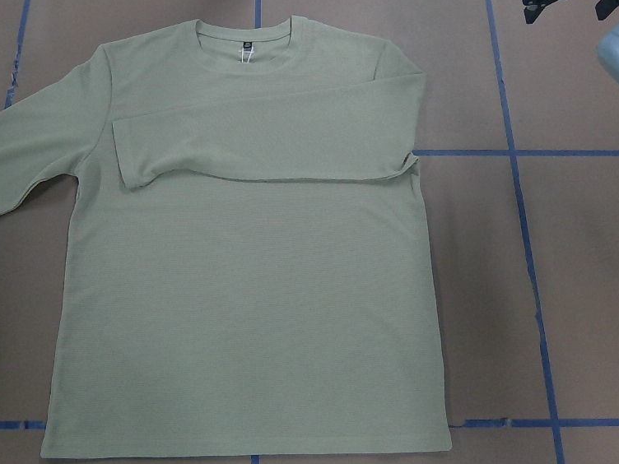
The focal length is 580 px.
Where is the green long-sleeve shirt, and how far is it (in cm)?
(242, 256), 83.5 cm
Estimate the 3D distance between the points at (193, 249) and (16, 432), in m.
0.332
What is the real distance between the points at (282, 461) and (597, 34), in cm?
86.7
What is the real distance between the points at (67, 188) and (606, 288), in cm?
80.2
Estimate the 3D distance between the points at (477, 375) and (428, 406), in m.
0.084
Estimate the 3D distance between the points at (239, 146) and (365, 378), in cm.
39.0
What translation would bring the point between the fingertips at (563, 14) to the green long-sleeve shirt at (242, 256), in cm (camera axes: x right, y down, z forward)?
-40.7, 31.0, 11.5
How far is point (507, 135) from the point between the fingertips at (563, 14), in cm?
22.6
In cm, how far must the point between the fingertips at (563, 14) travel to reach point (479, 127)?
23.0
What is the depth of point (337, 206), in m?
0.863
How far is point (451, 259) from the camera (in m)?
0.843
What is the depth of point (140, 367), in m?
0.778
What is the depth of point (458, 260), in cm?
84.2
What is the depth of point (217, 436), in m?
0.746
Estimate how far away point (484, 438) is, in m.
0.757
